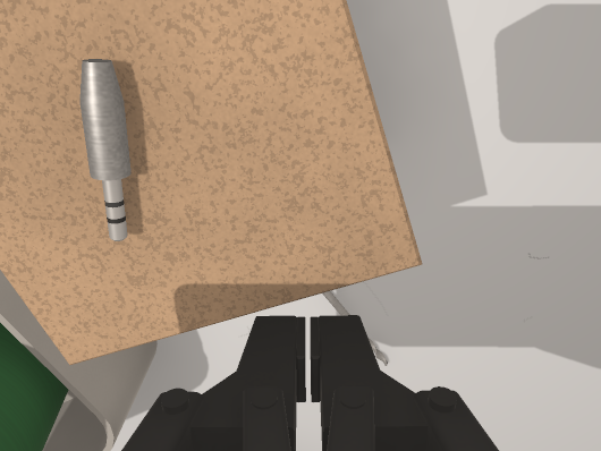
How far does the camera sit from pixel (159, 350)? 0.220m
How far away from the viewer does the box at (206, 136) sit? 0.090m
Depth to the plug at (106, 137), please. 0.083m
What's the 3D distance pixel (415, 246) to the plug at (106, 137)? 0.065m
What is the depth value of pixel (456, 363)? 0.218m
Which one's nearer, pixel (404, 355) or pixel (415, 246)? pixel (415, 246)
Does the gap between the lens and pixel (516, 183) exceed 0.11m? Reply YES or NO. YES
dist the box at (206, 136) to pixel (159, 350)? 0.158m
